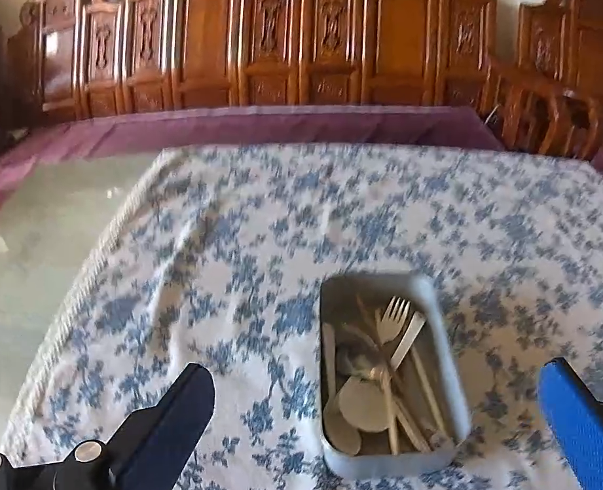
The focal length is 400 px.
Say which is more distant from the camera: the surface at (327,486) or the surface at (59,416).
the surface at (59,416)
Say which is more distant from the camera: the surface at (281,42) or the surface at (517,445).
the surface at (281,42)
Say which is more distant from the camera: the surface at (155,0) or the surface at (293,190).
the surface at (155,0)
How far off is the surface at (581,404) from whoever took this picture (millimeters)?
77 mm
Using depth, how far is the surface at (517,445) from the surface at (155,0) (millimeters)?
1687 mm
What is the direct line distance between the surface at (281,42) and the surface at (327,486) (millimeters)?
1381 mm
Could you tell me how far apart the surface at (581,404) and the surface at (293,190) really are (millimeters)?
631 mm
